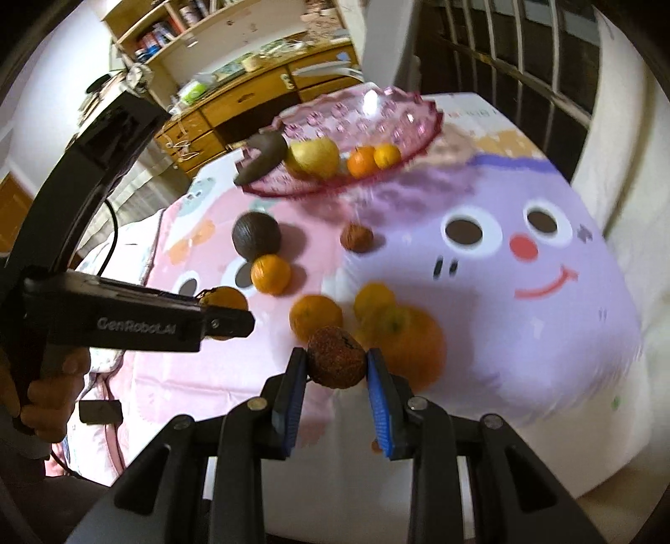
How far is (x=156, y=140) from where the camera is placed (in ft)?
3.28

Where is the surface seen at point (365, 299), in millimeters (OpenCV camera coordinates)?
(23, 9, 205)

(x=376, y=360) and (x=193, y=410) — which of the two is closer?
(x=376, y=360)

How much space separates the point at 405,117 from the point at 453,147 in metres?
0.08

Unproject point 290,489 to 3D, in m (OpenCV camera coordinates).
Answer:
(-0.039, 0.175, 0.169)

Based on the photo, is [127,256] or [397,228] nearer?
[397,228]

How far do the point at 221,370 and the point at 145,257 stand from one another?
25.43 inches

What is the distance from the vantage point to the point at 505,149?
26.8cm

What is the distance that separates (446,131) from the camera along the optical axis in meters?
0.32

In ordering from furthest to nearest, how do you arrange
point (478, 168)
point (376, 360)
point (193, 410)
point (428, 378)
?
1. point (478, 168)
2. point (193, 410)
3. point (428, 378)
4. point (376, 360)

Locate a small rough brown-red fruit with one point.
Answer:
(335,356)

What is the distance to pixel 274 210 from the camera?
336 millimetres

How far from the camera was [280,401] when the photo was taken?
8.5cm

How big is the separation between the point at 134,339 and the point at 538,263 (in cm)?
29.7

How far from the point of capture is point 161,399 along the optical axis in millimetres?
252

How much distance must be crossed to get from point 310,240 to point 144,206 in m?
1.64

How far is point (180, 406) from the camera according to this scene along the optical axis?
0.24 meters

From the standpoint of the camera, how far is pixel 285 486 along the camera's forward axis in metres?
0.17
